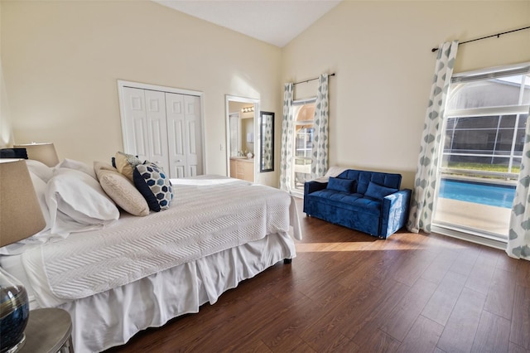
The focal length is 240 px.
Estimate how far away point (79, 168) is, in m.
2.057
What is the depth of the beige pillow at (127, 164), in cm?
196.6
